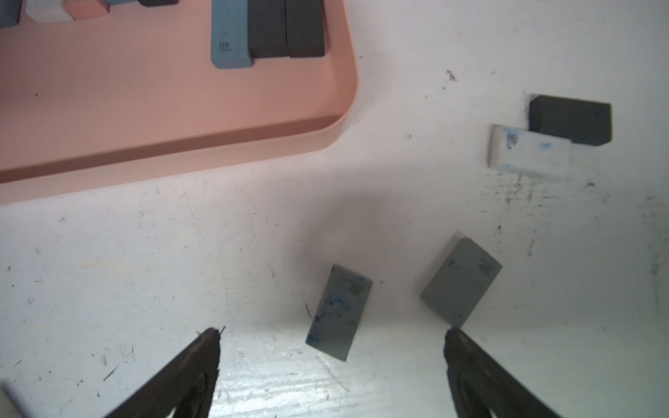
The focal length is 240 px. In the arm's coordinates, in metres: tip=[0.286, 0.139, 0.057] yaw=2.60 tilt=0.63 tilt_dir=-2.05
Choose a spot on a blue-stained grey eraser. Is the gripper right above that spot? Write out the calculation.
Blue-stained grey eraser: at (340, 311)
Going straight down, the gripper lands at: (337, 313)
Gap right in the image ≈ 0.002 m
Gap up in the image ≈ 0.001 m
Image right, in the arm's axes = (cos(yaw), sin(yaw)) = (cos(2.60), sin(2.60)) = (-0.857, 0.516)
Image up, in the arm's axes = (-sin(yaw), cos(yaw)) = (-0.516, -0.857)
Move = gap right · image right + gap up · image up = 0.002 · (-0.857, 0.516) + 0.001 · (-0.516, -0.857) = (-0.002, 0.000) m
New position = tip + move = (0.286, 0.139) + (-0.002, 0.000) = (0.284, 0.139) m
Distance to move = √((-0.002)² + 0.000²) = 0.002 m
Lined up (within 0.02 m)? 0.002 < 0.02, so yes
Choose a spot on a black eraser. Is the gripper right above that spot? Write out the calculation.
Black eraser: at (570, 120)
Going straight down, the gripper lands at: (337, 313)
Gap right in the image ≈ 0.149 m
Gap up in the image ≈ 0.111 m
Image right, in the arm's axes = (cos(yaw), sin(yaw)) = (cos(2.60), sin(2.60)) = (-0.857, 0.516)
Image up, in the arm's axes = (-sin(yaw), cos(yaw)) = (-0.516, -0.857)
Move = gap right · image right + gap up · image up = 0.149 · (-0.857, 0.516) + 0.111 · (-0.516, -0.857) = (-0.185, -0.018) m
New position = tip + move = (0.286, 0.139) + (-0.185, -0.018) = (0.101, 0.121) m
Distance to move = √((-0.185)² + (-0.018)²) = 0.186 m
Lined up (within 0.02 m)? 0.186 ≥ 0.02, so no
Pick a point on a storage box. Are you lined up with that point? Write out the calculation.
Storage box: at (145, 108)
Going straight down, the gripper lands at: (337, 313)
Gap right in the image ≈ -0.131 m
Gap up in the image ≈ 0.121 m
Image right, in the arm's axes = (cos(yaw), sin(yaw)) = (cos(2.60), sin(2.60)) = (-0.857, 0.516)
Image up, in the arm's axes = (-sin(yaw), cos(yaw)) = (-0.516, -0.857)
Move = gap right · image right + gap up · image up = -0.131 · (-0.857, 0.516) + 0.121 · (-0.516, -0.857) = (0.050, -0.171) m
New position = tip + move = (0.286, 0.139) + (0.050, -0.171) = (0.336, -0.032) m
Distance to move = √(0.050² + (-0.171)²) = 0.178 m
Lined up (within 0.02 m)? 0.178 ≥ 0.02, so no
